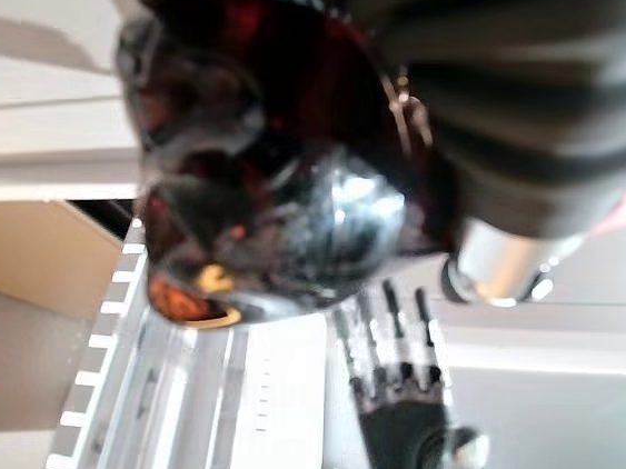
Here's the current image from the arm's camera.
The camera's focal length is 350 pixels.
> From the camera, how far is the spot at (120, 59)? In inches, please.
Its depth is about 3 inches.
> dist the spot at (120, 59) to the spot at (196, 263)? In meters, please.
It's about 0.05 meters.
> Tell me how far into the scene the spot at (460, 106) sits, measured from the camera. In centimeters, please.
I'd say 6 centimeters.
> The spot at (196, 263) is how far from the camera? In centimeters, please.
Looks like 8 centimeters.
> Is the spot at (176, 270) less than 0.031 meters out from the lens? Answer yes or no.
no
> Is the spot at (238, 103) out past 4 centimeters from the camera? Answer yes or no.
yes
